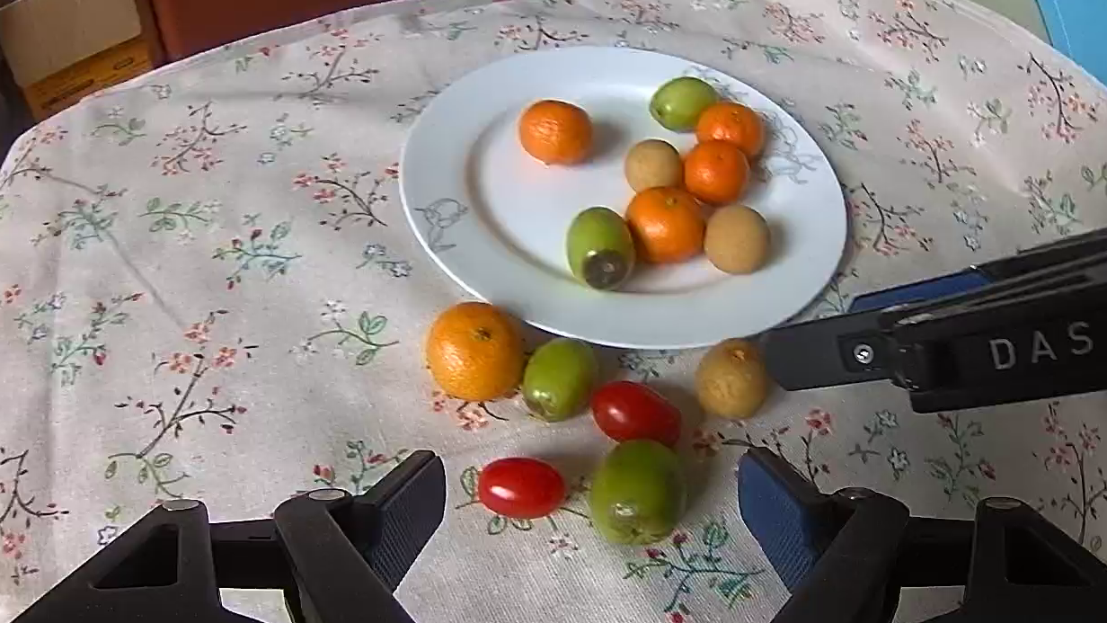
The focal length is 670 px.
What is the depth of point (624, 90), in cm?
35.3
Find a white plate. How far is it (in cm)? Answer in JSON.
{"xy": [504, 184], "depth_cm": 29.8}
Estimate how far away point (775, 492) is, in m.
0.12
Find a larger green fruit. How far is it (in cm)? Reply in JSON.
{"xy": [639, 490], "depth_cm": 19.2}
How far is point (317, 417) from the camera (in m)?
0.22
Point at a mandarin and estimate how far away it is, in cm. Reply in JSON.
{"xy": [474, 351], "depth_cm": 21.7}
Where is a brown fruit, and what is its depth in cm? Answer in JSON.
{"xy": [730, 378], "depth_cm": 22.3}
